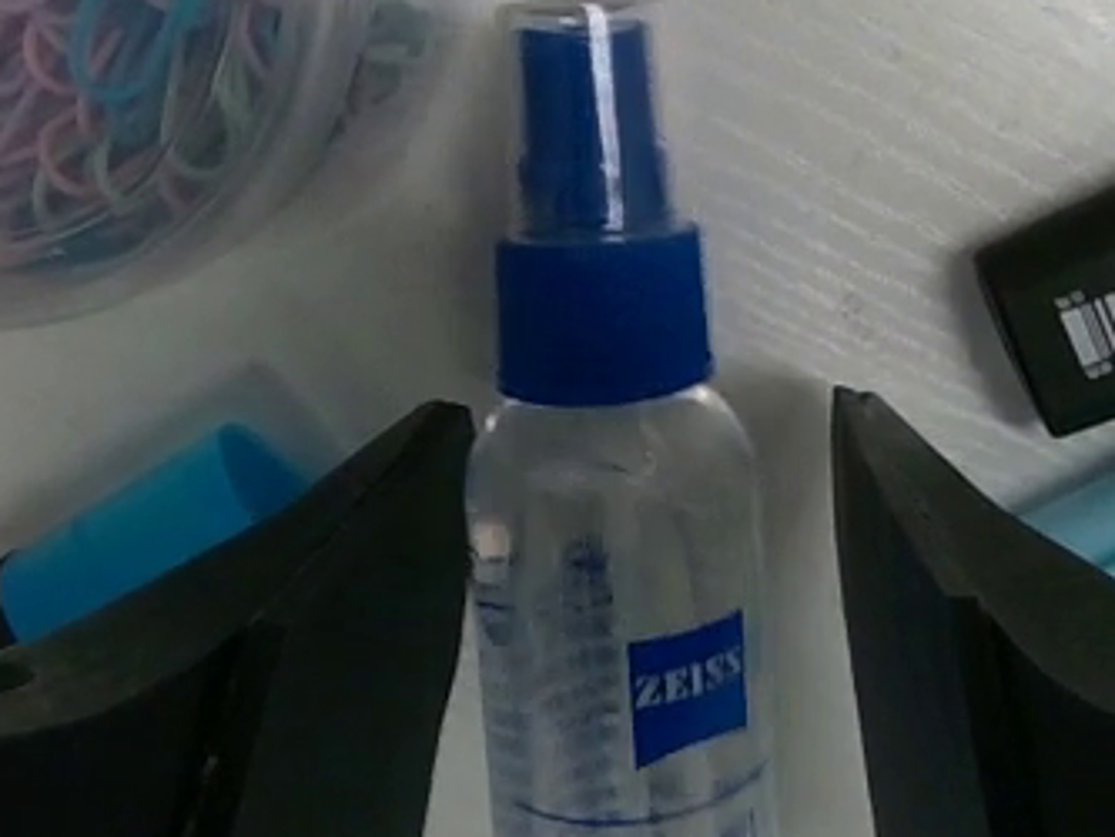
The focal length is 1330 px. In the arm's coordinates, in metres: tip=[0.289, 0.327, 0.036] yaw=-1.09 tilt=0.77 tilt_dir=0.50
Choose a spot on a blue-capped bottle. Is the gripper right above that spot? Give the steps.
Blue-capped bottle: at (614, 487)
Where the gripper would land: (653, 425)
Offset right in the image ≈ -0.003 m
Offset up in the image ≈ -0.001 m
Image right, in the arm's axes = (cos(yaw), sin(yaw)) = (cos(-1.09), sin(-1.09)) = (0.462, -0.887)
Image up, in the arm's axes = (-sin(yaw), cos(yaw)) = (0.887, 0.462)
Move = offset right × image right + offset up × image up = -0.003 × (0.462, -0.887) + (-0.001) × (0.887, 0.462) = (-0.002, 0.002) m
Goal = tip + move = (0.289, 0.327) + (-0.002, 0.002) = (0.287, 0.329) m
Distance to move = √((-0.002)² + 0.002²) = 0.003 m
Lined up (within 0.02 m)? 0.003 < 0.02, so yes
